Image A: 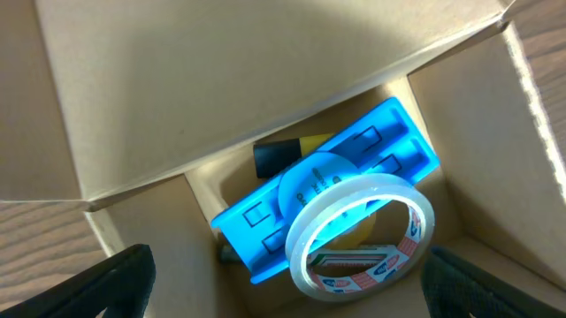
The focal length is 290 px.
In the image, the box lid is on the left.
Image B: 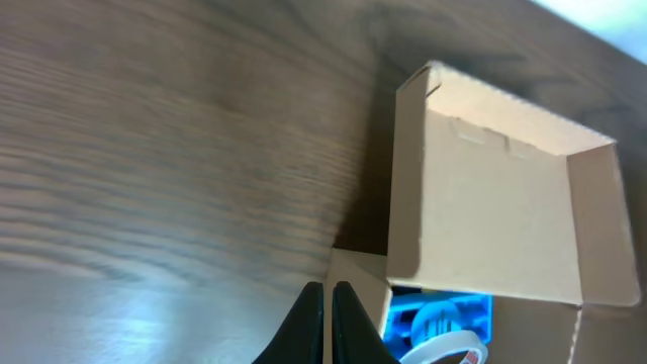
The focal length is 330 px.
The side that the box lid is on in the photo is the right.
